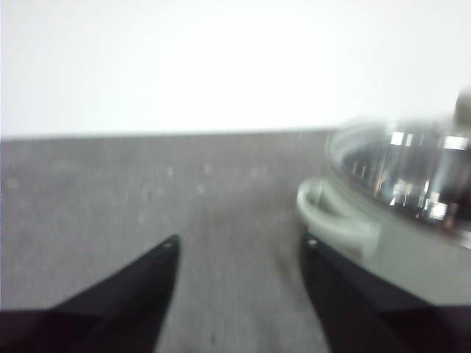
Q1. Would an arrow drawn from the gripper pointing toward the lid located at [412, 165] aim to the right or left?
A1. Right

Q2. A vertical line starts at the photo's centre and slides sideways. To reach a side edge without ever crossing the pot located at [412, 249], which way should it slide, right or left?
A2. Left

